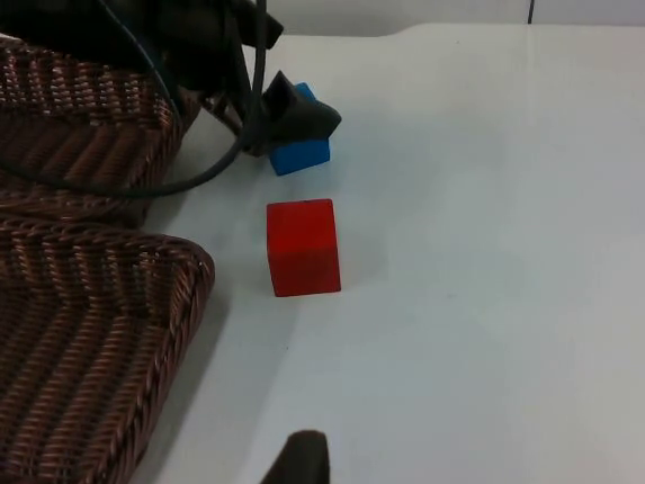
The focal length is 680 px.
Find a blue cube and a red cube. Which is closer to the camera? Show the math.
Blue cube: pixel (299, 155), depth ≈ 57.5 cm
Red cube: pixel (302, 247), depth ≈ 46.2 cm
Compare the depths: 46.2 < 57.5
Closer to the camera: red cube
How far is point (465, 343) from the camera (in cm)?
46.3
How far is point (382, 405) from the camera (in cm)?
43.5
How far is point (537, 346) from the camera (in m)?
0.46
